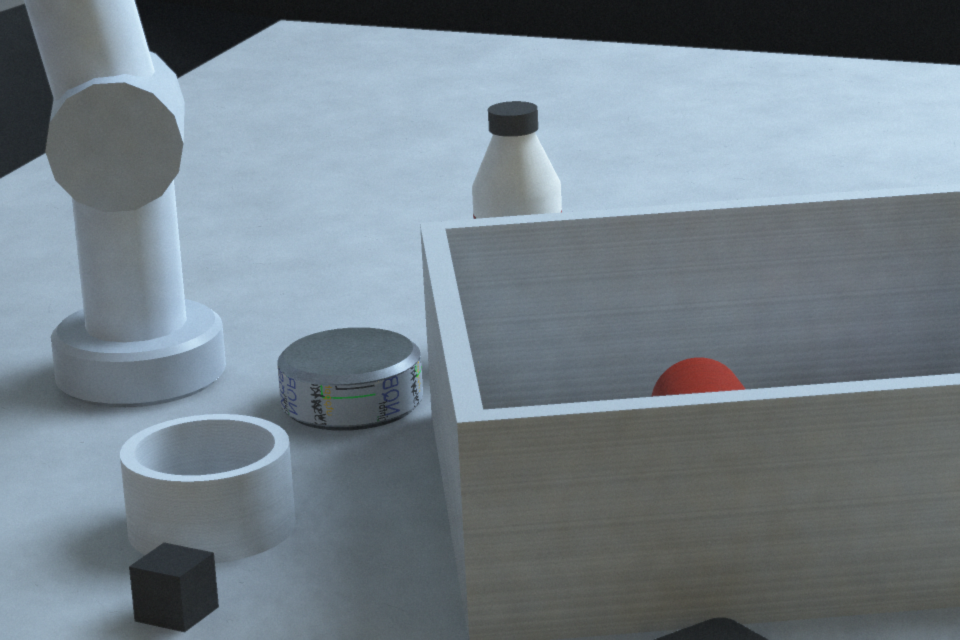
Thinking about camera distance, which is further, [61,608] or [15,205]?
[15,205]

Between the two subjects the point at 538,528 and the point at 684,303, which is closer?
the point at 538,528

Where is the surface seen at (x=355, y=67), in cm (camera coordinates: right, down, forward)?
(-10.4, -21.0, 243.6)

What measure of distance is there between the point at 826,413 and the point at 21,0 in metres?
4.399

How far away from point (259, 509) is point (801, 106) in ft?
2.791

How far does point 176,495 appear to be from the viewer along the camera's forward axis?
5.038 feet

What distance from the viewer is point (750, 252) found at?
5.542 ft

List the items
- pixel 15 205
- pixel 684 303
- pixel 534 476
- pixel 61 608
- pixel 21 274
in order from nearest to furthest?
pixel 534 476 < pixel 61 608 < pixel 684 303 < pixel 21 274 < pixel 15 205

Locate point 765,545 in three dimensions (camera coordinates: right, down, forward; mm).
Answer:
(140, 111, 1437)

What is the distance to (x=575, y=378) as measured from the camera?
1708mm

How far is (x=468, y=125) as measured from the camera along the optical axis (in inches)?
89.21

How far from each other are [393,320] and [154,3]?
3811mm

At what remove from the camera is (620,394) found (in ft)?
5.624

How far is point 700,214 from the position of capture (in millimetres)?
1679

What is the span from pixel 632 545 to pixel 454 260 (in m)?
0.298

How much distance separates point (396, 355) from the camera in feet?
5.646

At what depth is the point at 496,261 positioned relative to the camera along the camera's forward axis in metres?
1.679
